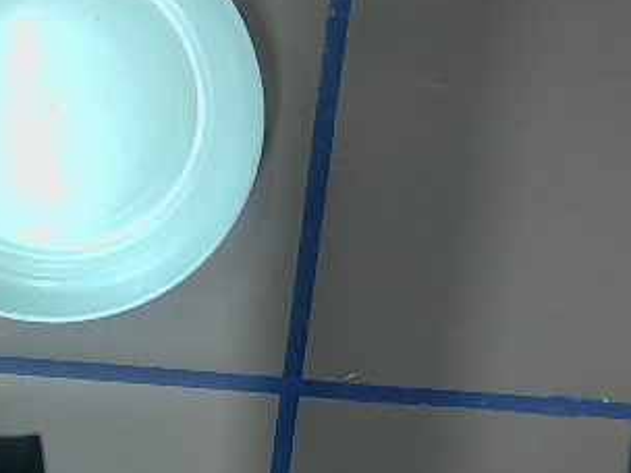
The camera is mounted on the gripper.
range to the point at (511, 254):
49 cm.
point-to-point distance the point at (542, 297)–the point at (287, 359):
13 cm.
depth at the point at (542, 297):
50 cm.
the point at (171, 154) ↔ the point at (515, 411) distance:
23 cm.
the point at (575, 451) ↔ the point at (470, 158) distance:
18 cm.
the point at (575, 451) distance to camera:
53 cm.
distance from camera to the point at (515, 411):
52 cm.
